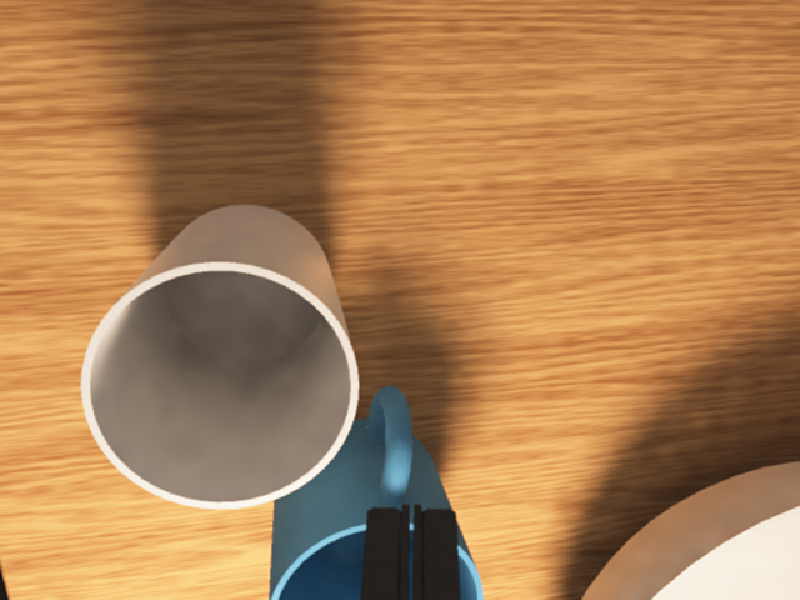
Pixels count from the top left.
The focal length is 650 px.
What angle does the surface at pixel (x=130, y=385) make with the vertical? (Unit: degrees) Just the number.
1
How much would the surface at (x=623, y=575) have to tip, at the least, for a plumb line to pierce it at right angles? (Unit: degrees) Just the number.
74
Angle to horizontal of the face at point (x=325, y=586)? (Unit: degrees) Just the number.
90
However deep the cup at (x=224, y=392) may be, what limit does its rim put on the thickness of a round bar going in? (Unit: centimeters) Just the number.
7
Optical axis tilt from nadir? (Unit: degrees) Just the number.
19
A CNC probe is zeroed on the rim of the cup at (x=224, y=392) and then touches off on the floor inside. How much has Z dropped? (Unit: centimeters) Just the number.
10
